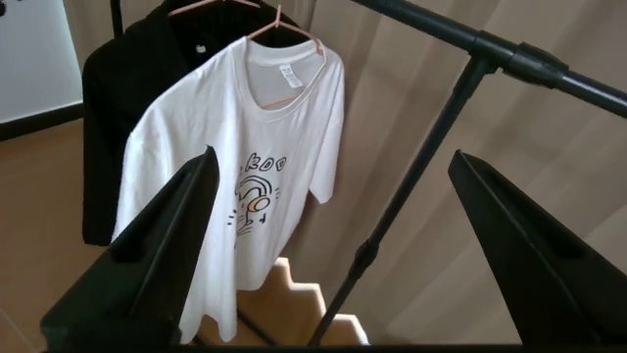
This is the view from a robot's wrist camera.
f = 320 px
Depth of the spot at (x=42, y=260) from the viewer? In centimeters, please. Looks like 113.9 centimeters.
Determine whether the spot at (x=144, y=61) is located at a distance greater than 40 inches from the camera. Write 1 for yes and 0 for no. 0
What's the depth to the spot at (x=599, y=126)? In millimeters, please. Approximately 578 millimeters.
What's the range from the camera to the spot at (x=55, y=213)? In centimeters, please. 128.5 centimeters from the camera.
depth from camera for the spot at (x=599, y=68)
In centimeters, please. It's about 51.3 centimeters away.
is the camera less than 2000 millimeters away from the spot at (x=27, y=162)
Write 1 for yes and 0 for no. 1
